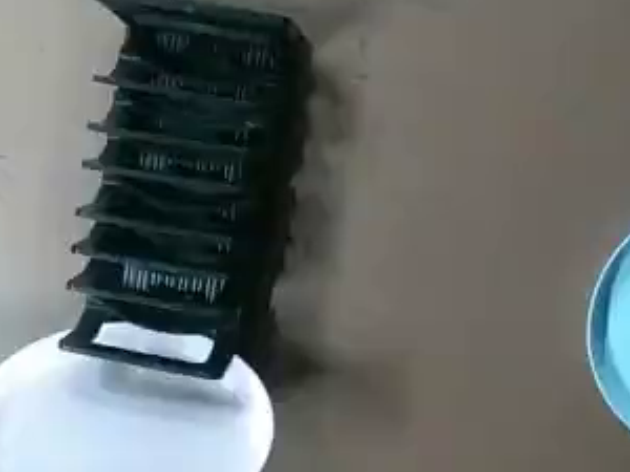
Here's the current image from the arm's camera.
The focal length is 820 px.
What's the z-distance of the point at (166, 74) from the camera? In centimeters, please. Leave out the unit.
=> 53.5
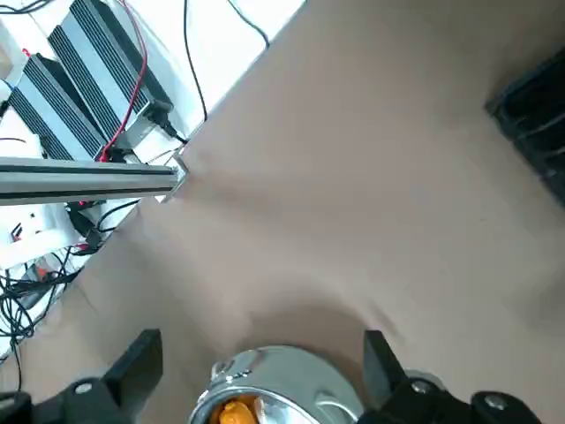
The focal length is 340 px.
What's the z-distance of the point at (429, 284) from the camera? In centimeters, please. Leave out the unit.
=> 46.7
